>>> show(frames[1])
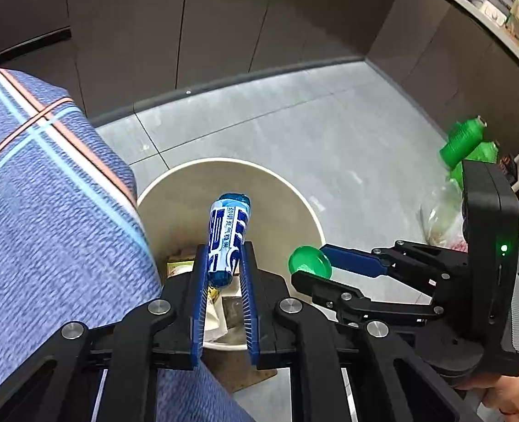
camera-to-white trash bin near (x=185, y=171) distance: 285 millimeters
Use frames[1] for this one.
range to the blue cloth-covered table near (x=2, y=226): 112 millimeters
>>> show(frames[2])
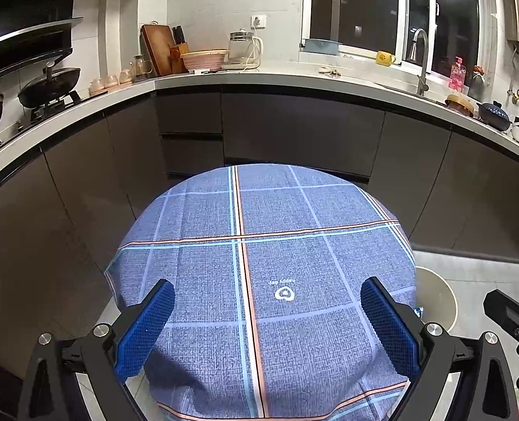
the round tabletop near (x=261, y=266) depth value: 365 millimeters
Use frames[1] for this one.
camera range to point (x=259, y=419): 592 millimeters
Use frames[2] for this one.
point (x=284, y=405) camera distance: 205 millimeters
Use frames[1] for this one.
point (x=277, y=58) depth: 1122 millimeters
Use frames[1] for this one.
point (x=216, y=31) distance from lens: 797 millimeters
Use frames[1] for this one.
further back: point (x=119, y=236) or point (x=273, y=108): point (x=273, y=108)
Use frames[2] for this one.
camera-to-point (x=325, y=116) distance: 860 millimeters
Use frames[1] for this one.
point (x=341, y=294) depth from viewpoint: 174 millimeters
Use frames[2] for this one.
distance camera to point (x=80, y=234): 689 millimeters
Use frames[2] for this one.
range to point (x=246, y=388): 212 millimeters
